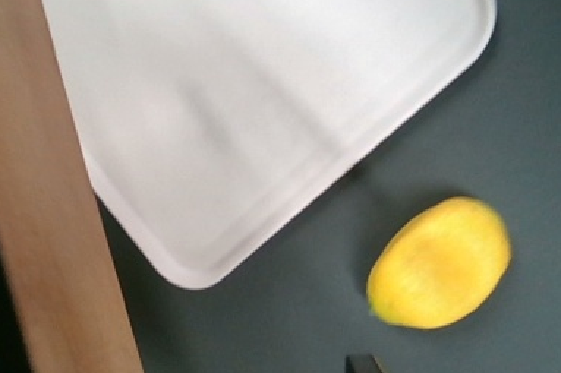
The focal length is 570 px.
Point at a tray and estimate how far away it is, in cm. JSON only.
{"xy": [258, 9], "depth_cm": 35.5}
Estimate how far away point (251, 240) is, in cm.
37.5
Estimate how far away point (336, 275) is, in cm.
35.9
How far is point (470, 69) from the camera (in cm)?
31.6
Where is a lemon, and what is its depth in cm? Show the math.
Location: (447, 258)
Edge pixels: (386, 321), (495, 211)
Span in the image = √((495 - 386)² + (321 - 211)²) = 155 px
Real span ≈ 8.4 cm
Distance = focal length × real span / span in the image = 570 × 8.4 / 155 = 30.9 cm
